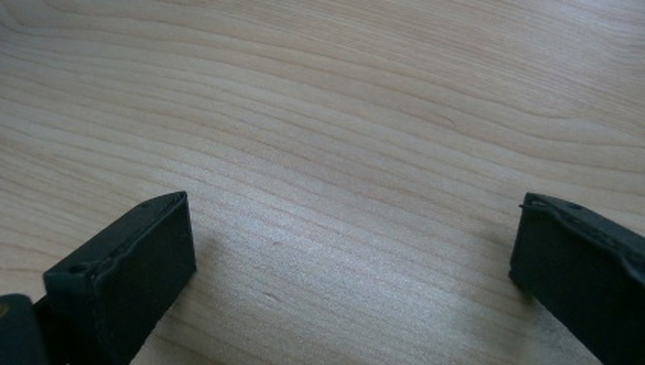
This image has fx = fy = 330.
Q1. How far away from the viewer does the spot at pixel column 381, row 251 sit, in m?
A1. That's 0.097 metres.

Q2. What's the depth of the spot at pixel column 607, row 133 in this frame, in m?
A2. Estimated at 0.115 metres.

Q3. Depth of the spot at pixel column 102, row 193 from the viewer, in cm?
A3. I'd say 10.6 centimetres.

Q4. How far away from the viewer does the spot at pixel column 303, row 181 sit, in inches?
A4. 4.2 inches from the camera.

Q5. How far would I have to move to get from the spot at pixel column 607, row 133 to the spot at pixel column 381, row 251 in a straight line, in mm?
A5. About 93 millimetres, straight-line.

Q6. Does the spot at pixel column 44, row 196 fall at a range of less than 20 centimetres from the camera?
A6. yes

